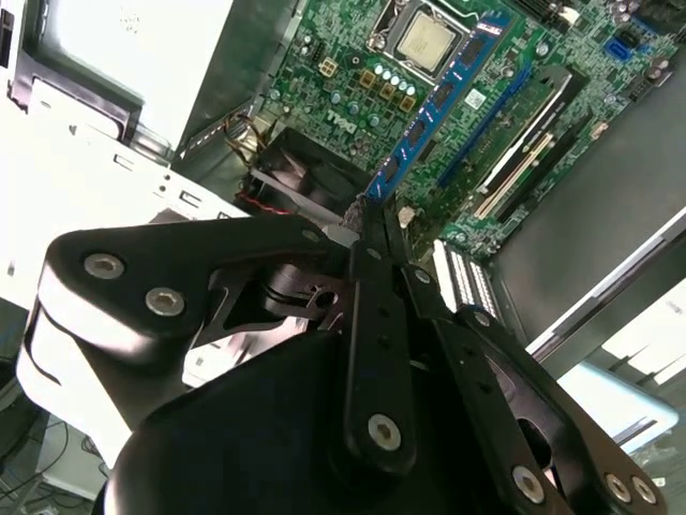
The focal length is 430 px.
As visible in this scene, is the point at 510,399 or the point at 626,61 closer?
the point at 510,399

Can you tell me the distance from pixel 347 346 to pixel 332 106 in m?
0.296

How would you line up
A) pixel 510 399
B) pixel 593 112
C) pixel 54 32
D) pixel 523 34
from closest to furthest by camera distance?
pixel 510 399, pixel 54 32, pixel 523 34, pixel 593 112

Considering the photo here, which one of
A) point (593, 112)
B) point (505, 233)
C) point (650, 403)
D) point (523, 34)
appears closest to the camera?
point (523, 34)

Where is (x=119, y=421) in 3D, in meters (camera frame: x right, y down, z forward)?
(-0.036, 0.027, 0.067)

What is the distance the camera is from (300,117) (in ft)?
1.151

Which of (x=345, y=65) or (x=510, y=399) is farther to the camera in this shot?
(x=345, y=65)

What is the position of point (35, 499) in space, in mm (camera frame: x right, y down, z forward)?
(-1583, 1264, 2177)

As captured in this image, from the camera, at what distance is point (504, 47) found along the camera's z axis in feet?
1.015

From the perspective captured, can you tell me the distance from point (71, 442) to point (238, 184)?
7.028 feet

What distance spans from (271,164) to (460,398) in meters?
0.201

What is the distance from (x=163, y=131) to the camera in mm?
221

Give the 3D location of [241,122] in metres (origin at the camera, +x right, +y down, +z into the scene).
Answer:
(-0.073, -0.096, 0.309)

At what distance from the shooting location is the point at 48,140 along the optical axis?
0.216 meters

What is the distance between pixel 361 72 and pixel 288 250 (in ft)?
0.872

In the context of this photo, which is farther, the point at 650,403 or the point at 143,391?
the point at 650,403

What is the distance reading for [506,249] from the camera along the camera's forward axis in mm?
382

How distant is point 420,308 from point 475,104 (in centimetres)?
27.0

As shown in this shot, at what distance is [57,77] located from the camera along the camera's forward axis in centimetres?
20.2

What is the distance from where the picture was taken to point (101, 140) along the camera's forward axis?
0.213 metres

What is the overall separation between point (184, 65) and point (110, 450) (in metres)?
0.185

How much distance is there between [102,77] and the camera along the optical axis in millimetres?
210

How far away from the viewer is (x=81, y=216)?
0.436 m
